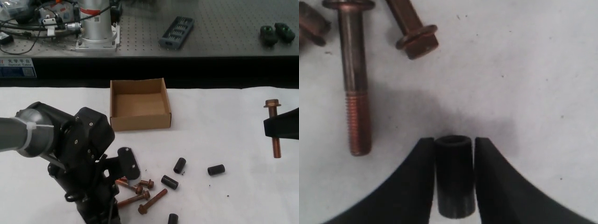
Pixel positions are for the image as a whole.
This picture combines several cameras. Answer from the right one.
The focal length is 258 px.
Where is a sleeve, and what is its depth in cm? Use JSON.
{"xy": [454, 182], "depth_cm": 10.4}
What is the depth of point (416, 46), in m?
0.105
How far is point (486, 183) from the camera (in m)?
0.089
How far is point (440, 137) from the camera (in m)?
0.119
